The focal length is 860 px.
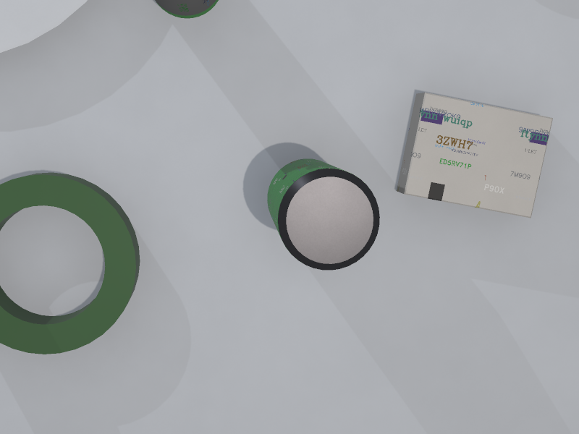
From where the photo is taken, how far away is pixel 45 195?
0.537 m

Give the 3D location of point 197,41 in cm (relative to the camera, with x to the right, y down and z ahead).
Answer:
(-6.0, -11.4, 55.7)

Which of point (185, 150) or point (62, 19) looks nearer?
point (62, 19)

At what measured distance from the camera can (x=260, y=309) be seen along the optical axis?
0.579 metres

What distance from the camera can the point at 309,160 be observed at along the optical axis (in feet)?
1.742

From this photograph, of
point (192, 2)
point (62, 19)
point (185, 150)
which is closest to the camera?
point (192, 2)

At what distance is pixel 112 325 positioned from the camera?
0.549 m

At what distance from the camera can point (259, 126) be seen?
565mm

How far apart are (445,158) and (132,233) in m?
0.207

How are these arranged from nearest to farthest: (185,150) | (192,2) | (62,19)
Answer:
(192,2) < (62,19) < (185,150)

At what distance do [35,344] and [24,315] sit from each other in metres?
0.022

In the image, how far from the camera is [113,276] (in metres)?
0.545

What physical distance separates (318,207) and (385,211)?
0.483ft

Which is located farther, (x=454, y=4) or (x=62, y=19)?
(x=454, y=4)

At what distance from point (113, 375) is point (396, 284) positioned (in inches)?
7.86

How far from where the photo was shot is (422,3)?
0.564 m

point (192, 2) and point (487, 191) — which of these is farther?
point (487, 191)

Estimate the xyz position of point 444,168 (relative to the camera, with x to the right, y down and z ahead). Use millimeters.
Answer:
(99, -31, 549)

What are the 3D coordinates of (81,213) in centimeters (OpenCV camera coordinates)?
(-13.1, -0.2, 54.0)

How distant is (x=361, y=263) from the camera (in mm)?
580

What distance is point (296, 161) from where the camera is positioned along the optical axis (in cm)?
55.1

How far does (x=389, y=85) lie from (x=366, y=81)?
0.015 m

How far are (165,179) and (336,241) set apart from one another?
0.167 m
